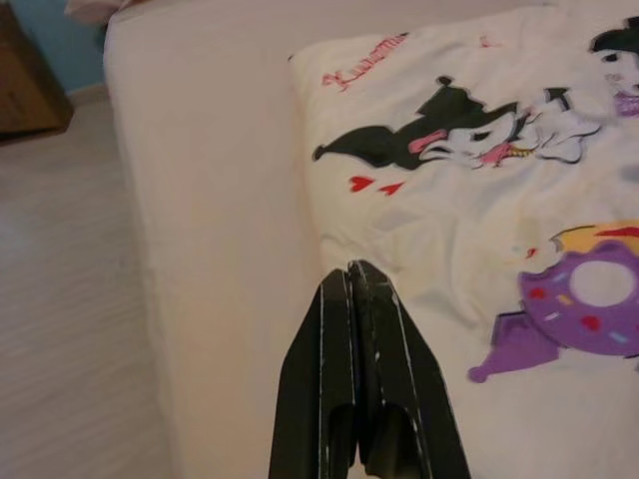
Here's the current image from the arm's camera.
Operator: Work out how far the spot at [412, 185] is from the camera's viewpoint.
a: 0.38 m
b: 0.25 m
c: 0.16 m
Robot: a
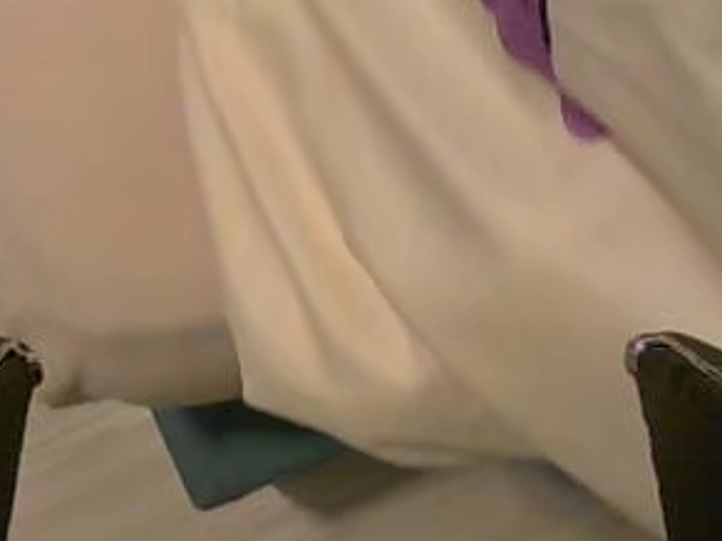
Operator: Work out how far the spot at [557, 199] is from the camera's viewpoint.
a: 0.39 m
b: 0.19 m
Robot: b
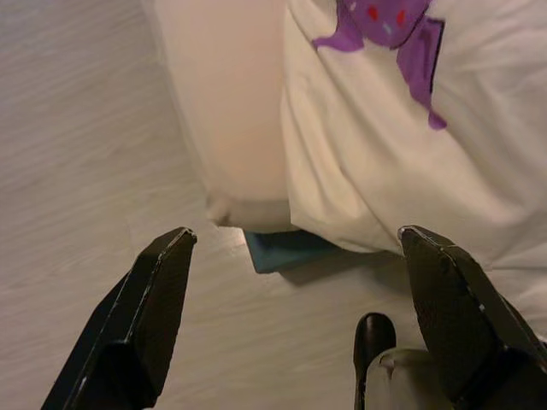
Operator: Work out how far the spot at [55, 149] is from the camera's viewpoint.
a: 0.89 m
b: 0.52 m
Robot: a
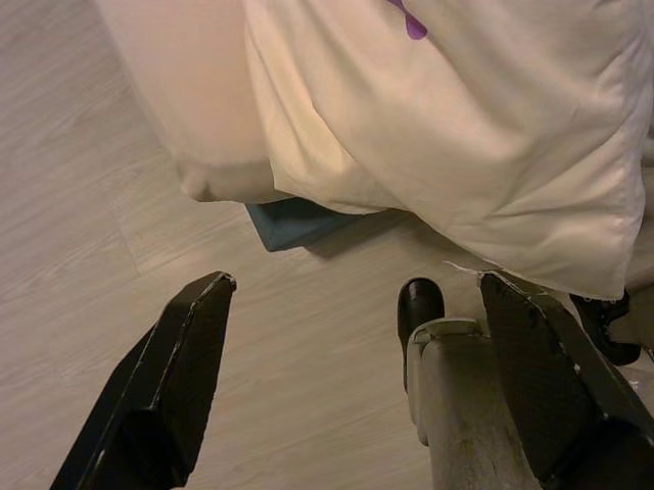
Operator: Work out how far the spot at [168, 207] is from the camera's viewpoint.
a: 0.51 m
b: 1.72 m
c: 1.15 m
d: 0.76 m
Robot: d
